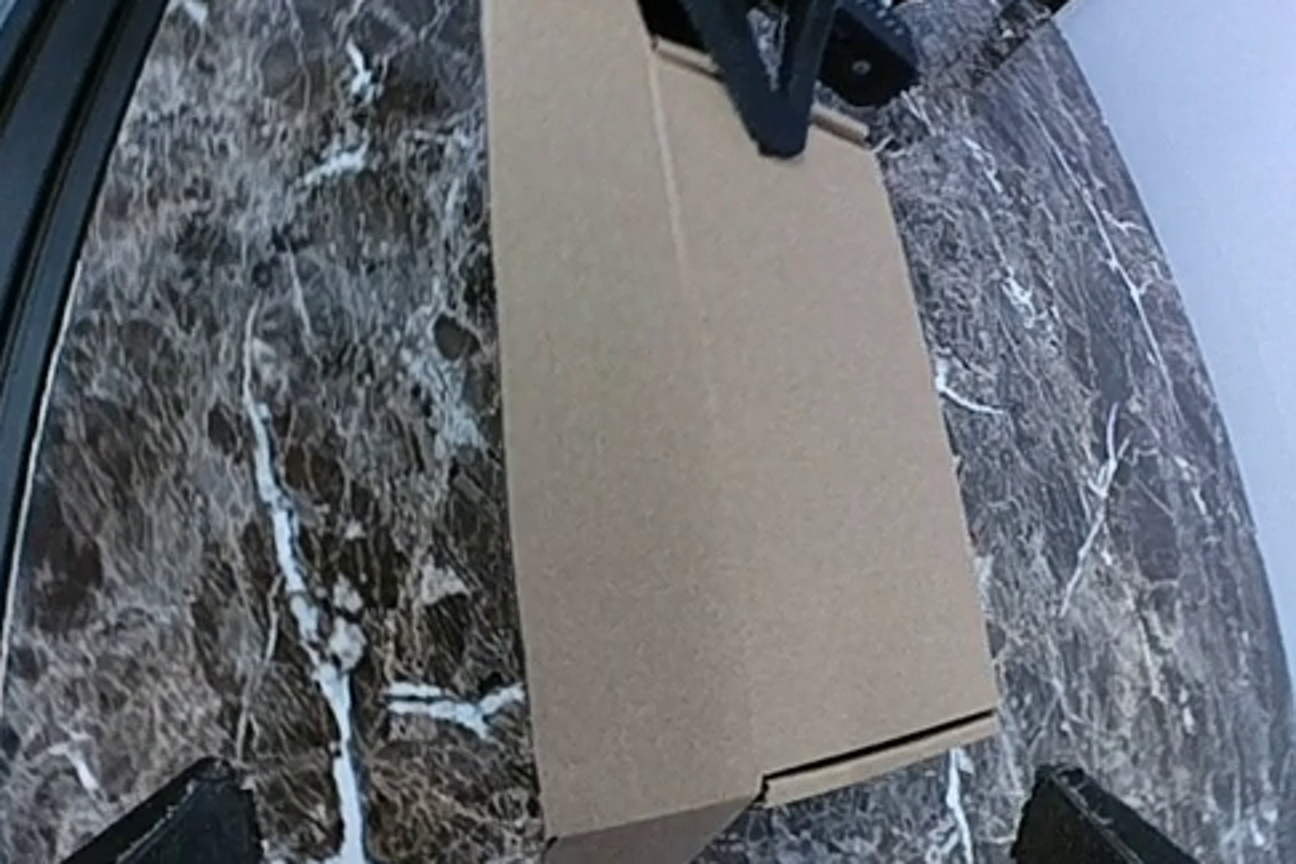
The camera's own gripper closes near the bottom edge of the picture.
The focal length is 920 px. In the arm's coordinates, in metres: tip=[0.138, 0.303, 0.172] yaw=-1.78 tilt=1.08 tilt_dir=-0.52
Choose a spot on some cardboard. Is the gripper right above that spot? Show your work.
Cardboard: at (753, 628)
Where the gripper would land: (344, 834)
Error right in the picture: about 0.056 m
Error up in the picture: about 0.044 m
Picture right, in the arm's axes = (cos(yaw), sin(yaw)) = (cos(-1.78), sin(-1.78)) = (-0.208, -0.978)
Picture up, in the arm's axes = (-sin(yaw), cos(yaw)) = (0.978, -0.208)
Move = error right * picture right + error up * picture up = 0.056 * (-0.208, -0.978) + 0.044 * (0.978, -0.208) = (0.031, -0.064) m
Target = tip + move = (0.138, 0.303) + (0.031, -0.064) = (0.169, 0.239) m
Length of the move = sqrt(0.031^2 + (-0.064)^2) = 0.071 m
Lined up (within 0.02 m)? 0.071 >= 0.02, so no
